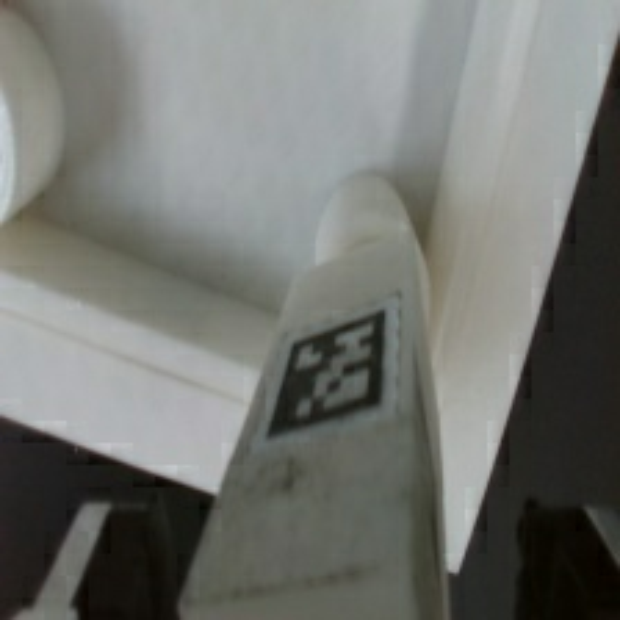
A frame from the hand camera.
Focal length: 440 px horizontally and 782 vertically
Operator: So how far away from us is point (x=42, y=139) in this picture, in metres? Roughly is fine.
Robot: about 0.12 metres
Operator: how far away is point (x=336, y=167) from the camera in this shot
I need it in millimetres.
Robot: about 137 millimetres
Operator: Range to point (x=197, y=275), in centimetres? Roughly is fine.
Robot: about 14 centimetres
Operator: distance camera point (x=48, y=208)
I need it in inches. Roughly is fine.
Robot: about 5 inches
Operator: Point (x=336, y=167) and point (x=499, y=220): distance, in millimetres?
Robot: about 48 millimetres
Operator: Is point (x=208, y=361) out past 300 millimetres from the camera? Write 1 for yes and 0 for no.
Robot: 0
